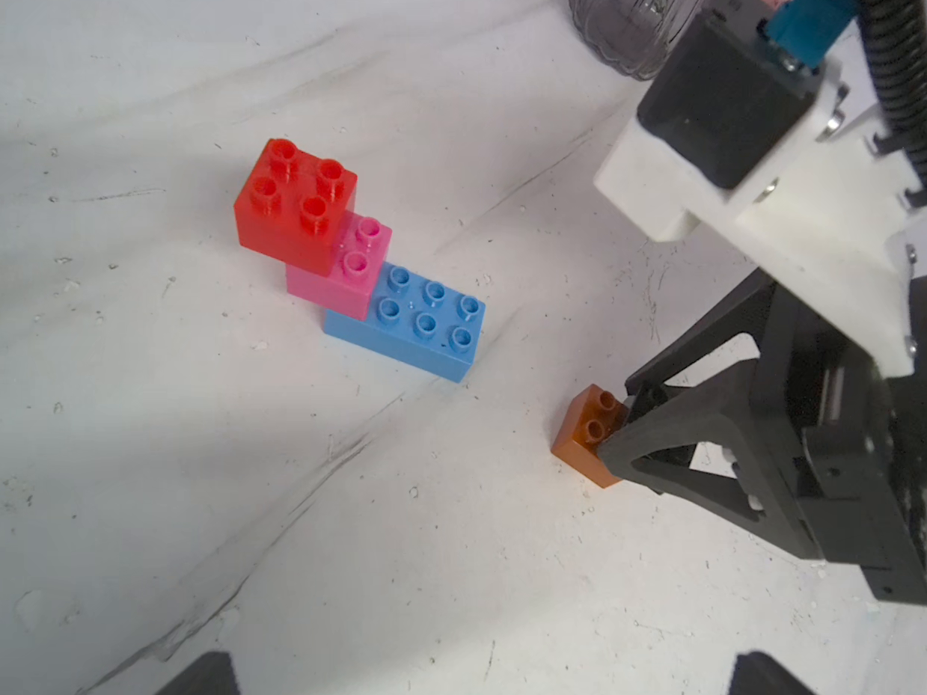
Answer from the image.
Operator: To widen the gap from the long light-blue studded plastic brick at <420, 325>, which vertical direction should the gripper move in the picture?
Robot: down
Operator: Is the gripper to the right or left of the long light-blue studded plastic brick at <420, 325> in the image?
Robot: right
Operator: would the gripper's fingertips end up short of the pink square plastic brick at <340, 292> after going 290 mm forward?
Robot: no
